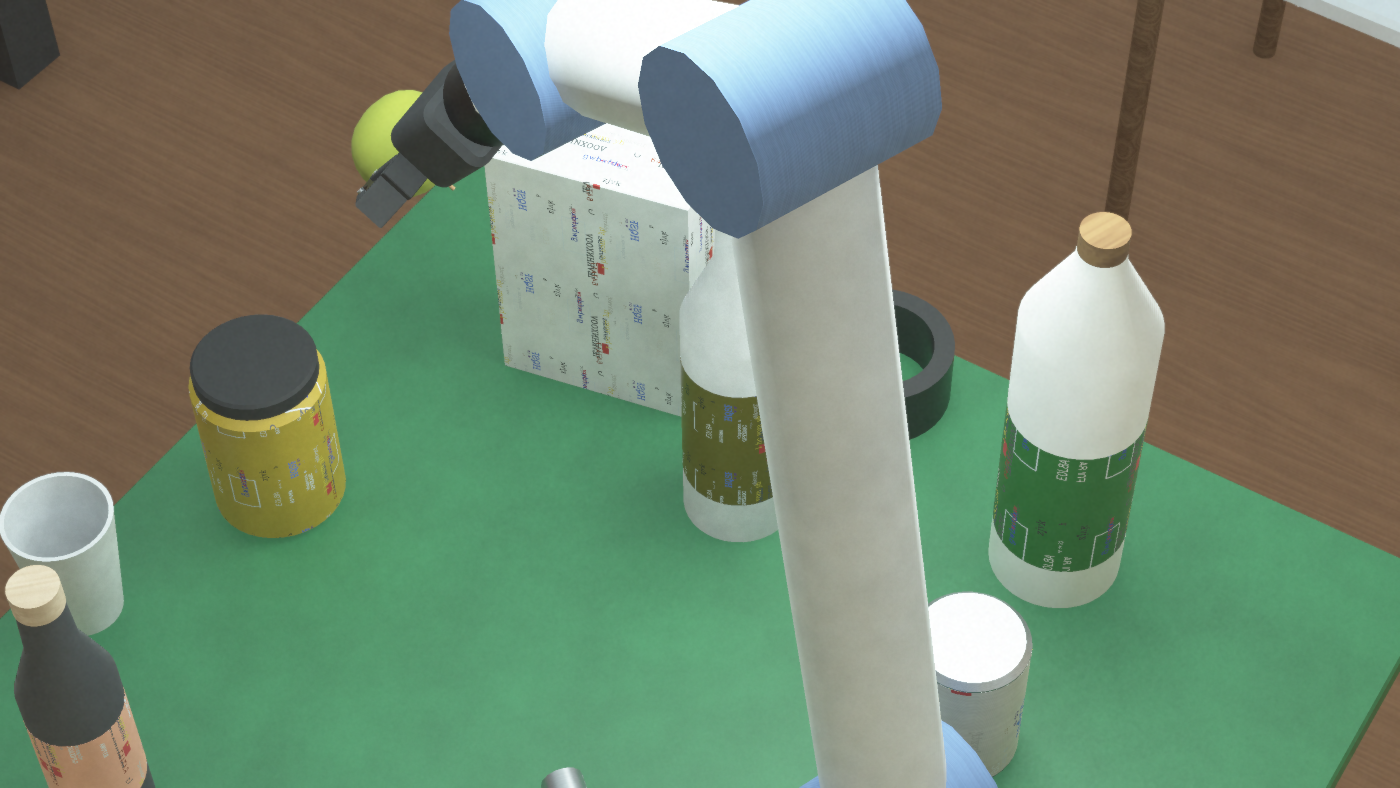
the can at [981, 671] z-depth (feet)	5.0
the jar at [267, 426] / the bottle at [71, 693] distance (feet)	0.8
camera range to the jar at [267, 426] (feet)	5.4
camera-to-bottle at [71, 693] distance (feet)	4.8
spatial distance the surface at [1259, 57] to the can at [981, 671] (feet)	5.9
